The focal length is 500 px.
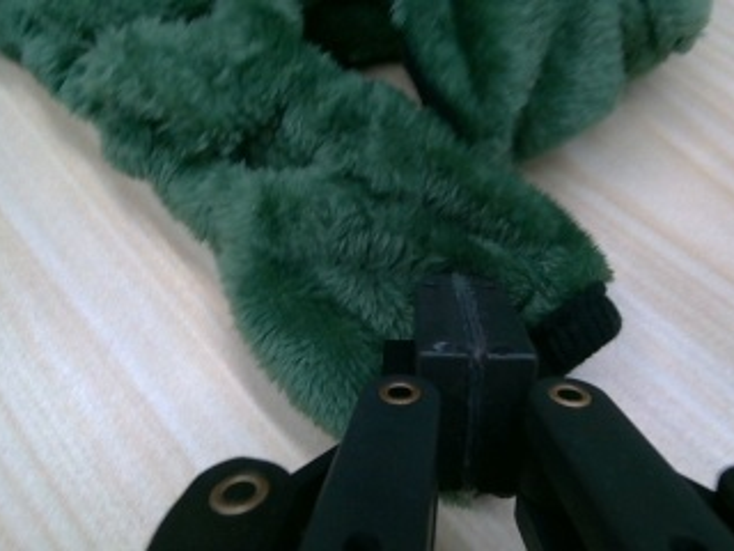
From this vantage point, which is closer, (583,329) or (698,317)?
(583,329)

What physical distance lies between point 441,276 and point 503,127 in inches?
1.33

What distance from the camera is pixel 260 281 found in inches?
3.77

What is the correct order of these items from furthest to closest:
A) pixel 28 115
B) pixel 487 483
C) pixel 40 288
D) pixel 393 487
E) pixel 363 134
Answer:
1. pixel 28 115
2. pixel 40 288
3. pixel 363 134
4. pixel 487 483
5. pixel 393 487

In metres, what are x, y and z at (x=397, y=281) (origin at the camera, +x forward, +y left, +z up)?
(0.096, -0.006, -0.001)

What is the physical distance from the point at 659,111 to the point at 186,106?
0.128 m

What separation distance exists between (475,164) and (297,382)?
0.053 meters

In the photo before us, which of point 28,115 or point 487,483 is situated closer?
point 487,483

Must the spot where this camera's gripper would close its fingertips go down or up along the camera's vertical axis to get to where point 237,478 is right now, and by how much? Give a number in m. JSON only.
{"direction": "down", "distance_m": 0.017}

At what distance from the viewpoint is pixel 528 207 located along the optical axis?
94 mm

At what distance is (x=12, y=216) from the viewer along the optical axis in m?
0.138

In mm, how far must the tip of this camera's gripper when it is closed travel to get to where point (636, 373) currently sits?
49

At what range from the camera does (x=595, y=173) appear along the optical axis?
13.3 centimetres

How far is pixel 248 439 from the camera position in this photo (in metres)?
0.112

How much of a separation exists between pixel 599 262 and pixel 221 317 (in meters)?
0.086

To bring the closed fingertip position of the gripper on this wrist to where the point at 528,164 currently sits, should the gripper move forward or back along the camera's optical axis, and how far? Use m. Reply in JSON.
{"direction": "forward", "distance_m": 0.024}

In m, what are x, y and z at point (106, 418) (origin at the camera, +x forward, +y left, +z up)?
(0.116, 0.058, -0.032)

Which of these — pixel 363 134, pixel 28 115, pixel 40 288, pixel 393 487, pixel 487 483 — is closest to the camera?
pixel 393 487

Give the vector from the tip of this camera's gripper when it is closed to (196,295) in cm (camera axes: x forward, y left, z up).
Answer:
(1.5, 5.9, 0.2)

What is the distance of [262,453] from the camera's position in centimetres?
10.8

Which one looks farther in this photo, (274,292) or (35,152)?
(35,152)

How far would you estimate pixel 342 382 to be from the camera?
88 millimetres

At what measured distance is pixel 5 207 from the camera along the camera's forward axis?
0.139 metres

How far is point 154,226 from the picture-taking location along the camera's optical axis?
0.134 m

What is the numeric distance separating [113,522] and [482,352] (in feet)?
0.287

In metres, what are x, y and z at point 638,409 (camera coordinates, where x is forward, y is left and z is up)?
(0.109, -0.062, -0.031)
